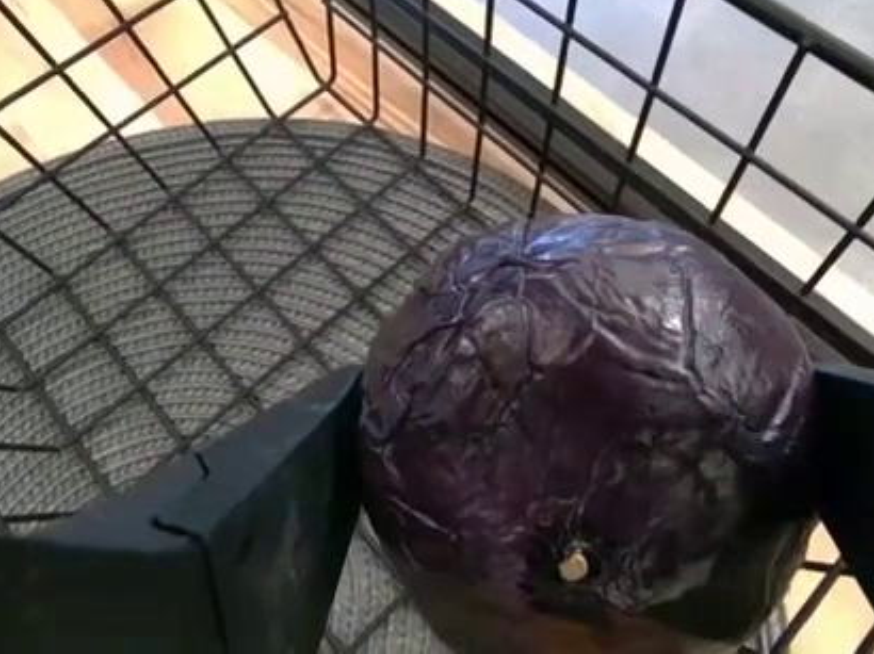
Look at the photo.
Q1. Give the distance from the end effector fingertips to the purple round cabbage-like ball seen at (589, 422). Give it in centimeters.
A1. Around 3.0 cm.

